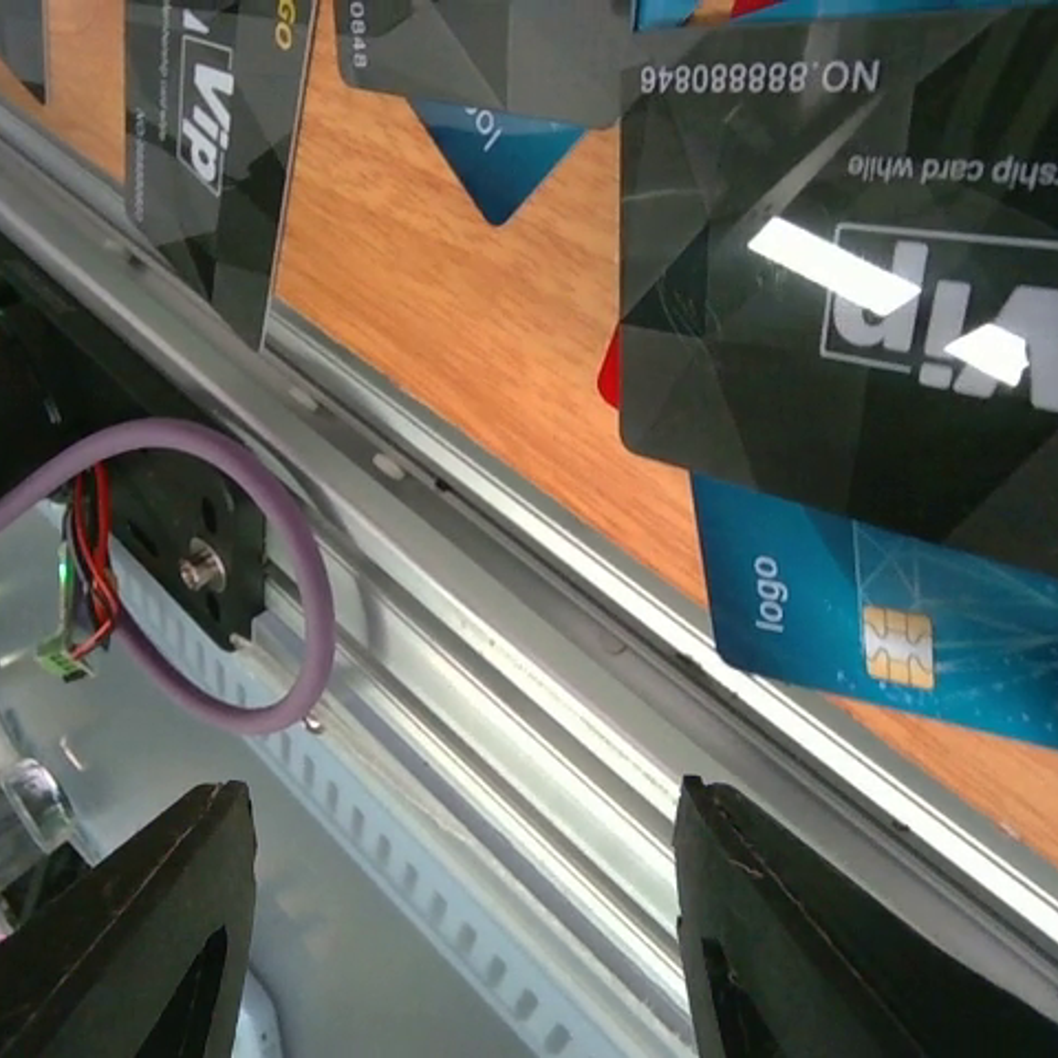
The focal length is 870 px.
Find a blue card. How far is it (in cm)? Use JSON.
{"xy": [501, 155], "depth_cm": 12.2}
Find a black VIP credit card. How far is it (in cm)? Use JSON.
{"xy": [217, 71], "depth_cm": 15.7}
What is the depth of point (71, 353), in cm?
23.1
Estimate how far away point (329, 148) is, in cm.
14.6
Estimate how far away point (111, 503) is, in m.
0.263
